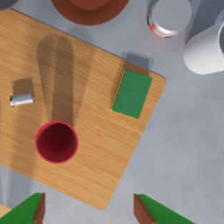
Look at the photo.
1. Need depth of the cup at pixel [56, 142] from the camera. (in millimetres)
About 422 millimetres.
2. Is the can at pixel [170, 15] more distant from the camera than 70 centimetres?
No.
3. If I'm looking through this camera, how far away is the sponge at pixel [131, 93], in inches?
About 16.9 inches.
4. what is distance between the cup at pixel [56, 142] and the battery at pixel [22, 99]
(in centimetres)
About 12.7 centimetres.
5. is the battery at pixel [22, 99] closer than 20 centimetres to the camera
No.
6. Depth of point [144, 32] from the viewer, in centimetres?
About 45.4 centimetres.
